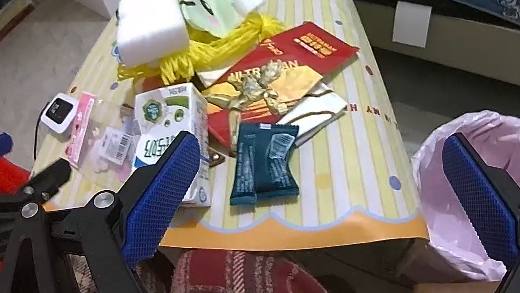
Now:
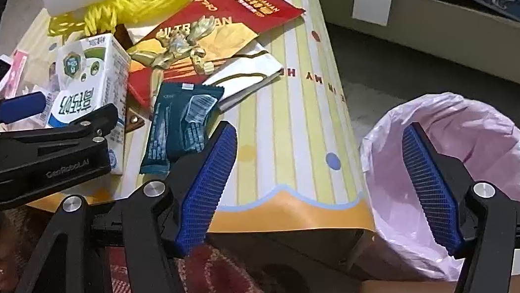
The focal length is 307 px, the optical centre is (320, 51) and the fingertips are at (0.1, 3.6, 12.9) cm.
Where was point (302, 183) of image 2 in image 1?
[371, 203]
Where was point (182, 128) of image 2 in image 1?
[267, 164]
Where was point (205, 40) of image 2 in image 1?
[276, 83]
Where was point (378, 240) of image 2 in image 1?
[429, 247]
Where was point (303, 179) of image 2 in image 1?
[372, 199]
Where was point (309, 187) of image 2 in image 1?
[377, 206]
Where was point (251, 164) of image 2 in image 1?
[328, 190]
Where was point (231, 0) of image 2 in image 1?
[292, 43]
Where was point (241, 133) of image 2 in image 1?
[316, 164]
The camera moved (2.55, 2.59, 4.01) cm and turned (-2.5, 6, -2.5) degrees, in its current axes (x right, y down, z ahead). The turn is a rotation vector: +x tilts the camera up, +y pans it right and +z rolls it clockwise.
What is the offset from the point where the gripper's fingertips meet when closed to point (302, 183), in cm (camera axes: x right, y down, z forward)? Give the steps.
In image 1: (371, 203)
Lens distortion: too large to triangulate
Depth by eye ~ 19.7 cm
Right of the camera ~ -1.3 cm
Down from the camera ~ 9.0 cm
Offset = (right, down, depth) - fingertips = (-1.3, 9.0, 19.7) - (0.1, 3.6, 12.9) = (-1.4, 5.4, 6.8) cm
Between the fingers? no
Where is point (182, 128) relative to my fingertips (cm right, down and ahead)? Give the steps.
In image 1: (267, 164)
Lens distortion: too large to triangulate
Depth by eye ~ 19.8 cm
Right of the camera ~ -9.9 cm
Down from the camera ~ 5.4 cm
Offset = (right, down, depth) - fingertips = (-9.9, 5.4, 19.8) - (0.1, 3.6, 12.9) = (-10.0, 1.8, 6.9) cm
Between the fingers? no
